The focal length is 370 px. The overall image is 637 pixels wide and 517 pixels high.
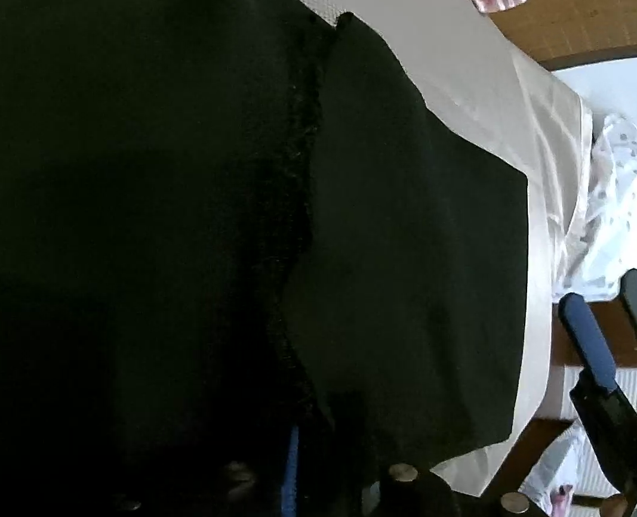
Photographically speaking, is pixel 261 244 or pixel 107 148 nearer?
pixel 107 148

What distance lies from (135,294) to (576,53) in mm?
985

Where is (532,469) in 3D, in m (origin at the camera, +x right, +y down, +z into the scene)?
(0.877, 0.821, 1.116)

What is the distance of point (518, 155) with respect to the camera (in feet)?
1.324

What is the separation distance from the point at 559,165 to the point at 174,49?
90.0cm

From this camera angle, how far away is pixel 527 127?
1.564 feet

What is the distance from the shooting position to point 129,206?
9.2cm

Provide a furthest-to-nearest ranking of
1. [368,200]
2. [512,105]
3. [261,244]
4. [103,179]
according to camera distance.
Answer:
[512,105], [368,200], [261,244], [103,179]

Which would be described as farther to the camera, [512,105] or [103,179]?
[512,105]

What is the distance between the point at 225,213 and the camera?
0.109m

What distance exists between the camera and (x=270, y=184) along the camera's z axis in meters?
0.121

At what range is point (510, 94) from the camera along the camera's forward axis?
0.436 meters

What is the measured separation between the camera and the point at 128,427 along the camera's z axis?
82mm

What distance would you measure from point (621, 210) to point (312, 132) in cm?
109.7

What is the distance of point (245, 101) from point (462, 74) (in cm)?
27.8

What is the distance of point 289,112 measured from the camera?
12.9cm

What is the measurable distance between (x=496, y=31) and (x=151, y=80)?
0.607 meters

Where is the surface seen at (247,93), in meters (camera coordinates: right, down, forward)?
(-0.024, -0.058, 0.118)

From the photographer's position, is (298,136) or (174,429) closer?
(174,429)

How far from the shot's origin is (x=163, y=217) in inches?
3.83

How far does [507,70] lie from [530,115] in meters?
0.101

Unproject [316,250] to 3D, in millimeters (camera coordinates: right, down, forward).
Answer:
(-1, -3, 126)

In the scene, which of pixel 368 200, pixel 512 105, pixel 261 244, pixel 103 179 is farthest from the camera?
pixel 512 105
